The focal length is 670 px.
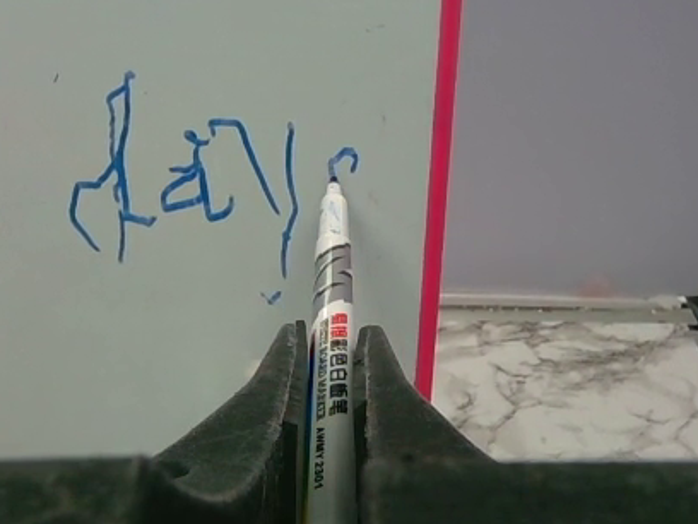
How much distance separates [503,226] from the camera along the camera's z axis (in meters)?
0.596

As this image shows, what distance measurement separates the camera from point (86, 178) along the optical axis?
217 mm

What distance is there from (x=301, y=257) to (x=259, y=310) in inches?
0.92

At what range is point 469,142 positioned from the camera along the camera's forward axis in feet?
1.788

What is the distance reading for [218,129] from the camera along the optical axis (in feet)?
0.681

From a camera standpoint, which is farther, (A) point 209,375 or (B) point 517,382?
(B) point 517,382

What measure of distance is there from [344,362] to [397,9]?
11.1cm

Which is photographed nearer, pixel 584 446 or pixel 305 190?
pixel 305 190

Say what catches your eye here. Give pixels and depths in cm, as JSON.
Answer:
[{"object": "grey marker", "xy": [331, 300], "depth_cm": 15.7}, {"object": "board", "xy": [74, 11], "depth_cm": 20.5}]

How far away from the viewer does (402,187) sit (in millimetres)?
205

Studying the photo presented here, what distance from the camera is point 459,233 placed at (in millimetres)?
600

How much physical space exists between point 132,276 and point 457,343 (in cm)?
40.3

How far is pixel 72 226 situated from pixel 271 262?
67 millimetres

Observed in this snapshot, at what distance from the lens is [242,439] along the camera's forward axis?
8.8 centimetres

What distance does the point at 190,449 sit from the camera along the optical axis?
0.085 meters

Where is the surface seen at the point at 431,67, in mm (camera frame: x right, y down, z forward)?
(24, -57, 195)

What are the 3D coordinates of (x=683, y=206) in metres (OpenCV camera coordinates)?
(0.294, -0.049, 0.576)

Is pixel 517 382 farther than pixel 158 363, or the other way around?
pixel 517 382
